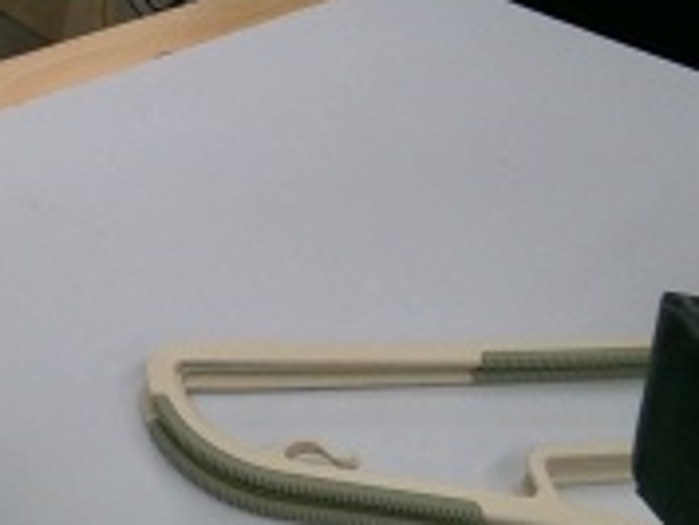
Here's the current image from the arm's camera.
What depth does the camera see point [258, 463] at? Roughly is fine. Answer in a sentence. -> The depth is 31 cm.
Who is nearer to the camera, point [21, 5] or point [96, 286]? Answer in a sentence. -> That's point [96, 286].
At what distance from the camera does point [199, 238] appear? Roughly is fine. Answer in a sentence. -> The depth is 42 cm.
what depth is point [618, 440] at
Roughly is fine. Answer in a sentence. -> I'd say 35 cm.
